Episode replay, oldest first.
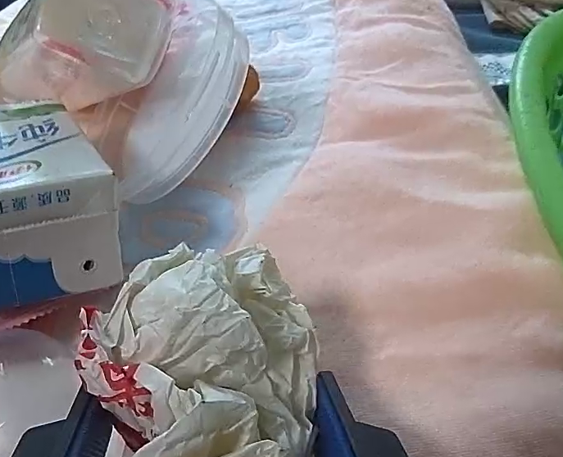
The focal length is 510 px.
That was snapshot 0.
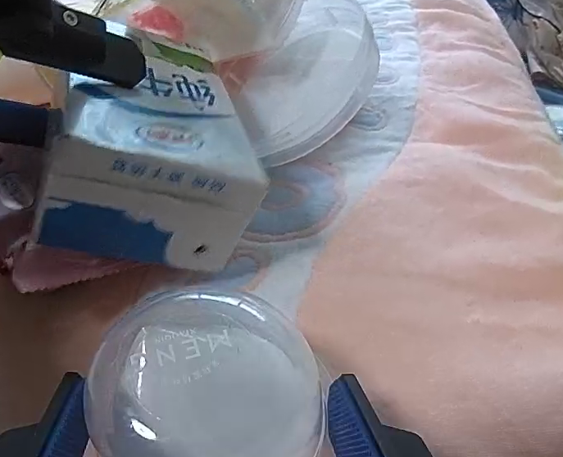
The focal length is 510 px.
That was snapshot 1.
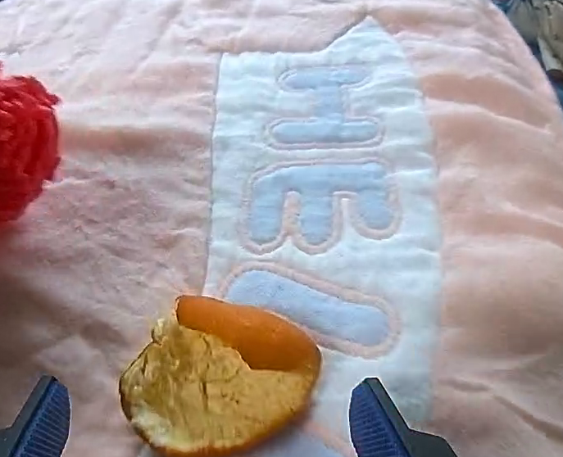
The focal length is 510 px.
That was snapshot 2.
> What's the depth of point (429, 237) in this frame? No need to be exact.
17 centimetres.
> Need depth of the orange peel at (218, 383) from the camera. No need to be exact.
13 centimetres.
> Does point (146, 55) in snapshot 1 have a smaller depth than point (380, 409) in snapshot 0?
No.
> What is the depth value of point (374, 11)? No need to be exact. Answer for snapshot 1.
35 centimetres.
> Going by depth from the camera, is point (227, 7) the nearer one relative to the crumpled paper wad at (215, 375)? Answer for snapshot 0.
No.
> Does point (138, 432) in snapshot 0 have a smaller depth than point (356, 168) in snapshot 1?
Yes.
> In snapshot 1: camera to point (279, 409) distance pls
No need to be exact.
13 centimetres.
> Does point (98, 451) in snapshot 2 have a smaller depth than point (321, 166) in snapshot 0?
Yes.
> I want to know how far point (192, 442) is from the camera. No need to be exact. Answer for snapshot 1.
12 centimetres.
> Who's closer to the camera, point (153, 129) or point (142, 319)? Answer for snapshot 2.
Point (142, 319).
